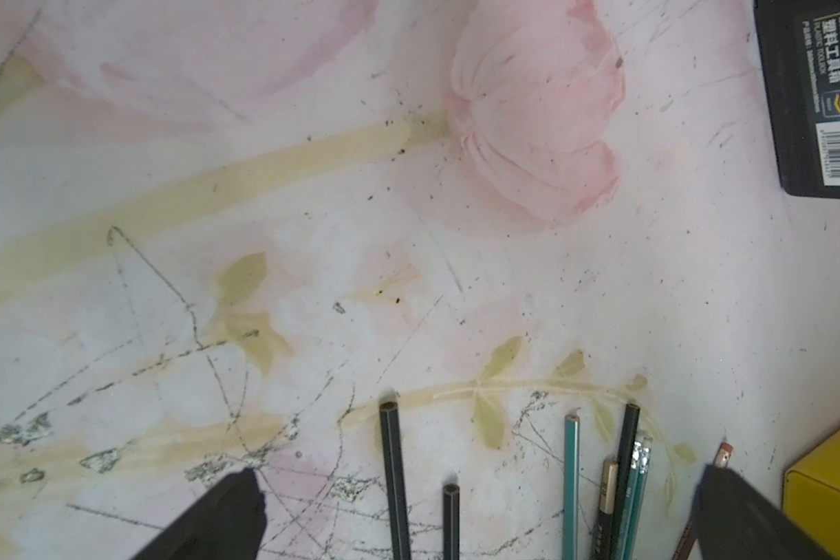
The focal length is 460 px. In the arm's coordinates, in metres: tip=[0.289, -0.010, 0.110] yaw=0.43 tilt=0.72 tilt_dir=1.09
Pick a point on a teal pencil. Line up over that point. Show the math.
Teal pencil: pixel (573, 423)
Where the gripper would land: (336, 372)
Error right in the picture: about 0.119 m
Error up in the picture: about -0.047 m
Picture right, in the arm's axes = (cos(yaw), sin(yaw)) = (cos(0.43), sin(0.43)) = (0.909, 0.417)
Picture up, in the arm's axes = (-sin(yaw), cos(yaw)) = (-0.417, 0.909)
Move = error right * picture right + error up * picture up = 0.119 * (0.909, 0.417) + (-0.047) * (-0.417, 0.909) = (0.128, 0.007) m
New position = tip + move = (0.289, -0.010) + (0.128, 0.007) = (0.417, -0.003) m
Distance to move = sqrt(0.128^2 + 0.007^2) = 0.128 m
Lined up already (within 0.02 m)? 0.128 >= 0.02, so no
